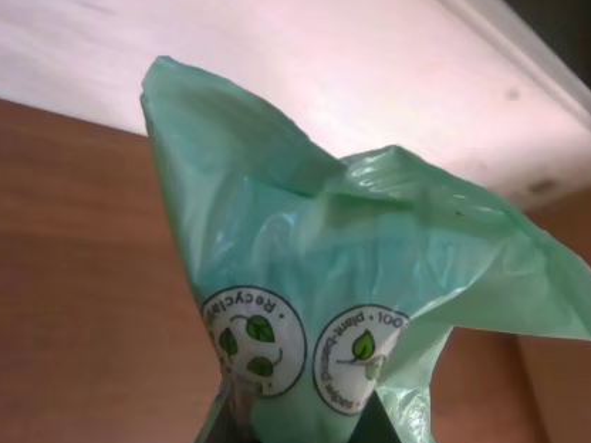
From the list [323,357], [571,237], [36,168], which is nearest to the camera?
[323,357]

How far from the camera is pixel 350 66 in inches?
21.71

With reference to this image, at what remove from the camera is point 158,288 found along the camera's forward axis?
1.782 feet

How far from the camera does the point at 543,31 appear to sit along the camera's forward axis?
0.589 metres

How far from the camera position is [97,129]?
565 mm

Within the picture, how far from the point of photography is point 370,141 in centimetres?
72.9

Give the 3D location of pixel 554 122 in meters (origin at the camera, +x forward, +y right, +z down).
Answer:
(0.760, 0.436, -0.166)

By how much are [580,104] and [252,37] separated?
552 mm

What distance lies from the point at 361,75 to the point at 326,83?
0.148 feet

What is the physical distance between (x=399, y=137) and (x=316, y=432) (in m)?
0.703

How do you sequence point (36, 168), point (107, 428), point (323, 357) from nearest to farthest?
point (323, 357)
point (107, 428)
point (36, 168)

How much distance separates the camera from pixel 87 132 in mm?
553

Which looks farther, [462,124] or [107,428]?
[462,124]

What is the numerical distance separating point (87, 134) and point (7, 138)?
85mm

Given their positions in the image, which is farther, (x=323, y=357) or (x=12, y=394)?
(x=12, y=394)

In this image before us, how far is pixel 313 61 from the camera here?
1.751ft

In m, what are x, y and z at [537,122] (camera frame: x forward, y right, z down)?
(0.751, 0.402, -0.164)

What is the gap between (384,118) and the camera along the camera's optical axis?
67.1 centimetres

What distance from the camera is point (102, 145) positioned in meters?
0.561

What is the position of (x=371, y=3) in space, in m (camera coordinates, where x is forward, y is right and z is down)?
(0.464, 0.077, -0.221)

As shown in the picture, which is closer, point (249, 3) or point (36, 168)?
point (249, 3)

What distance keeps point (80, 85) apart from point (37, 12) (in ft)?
0.334

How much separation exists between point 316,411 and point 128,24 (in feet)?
1.530
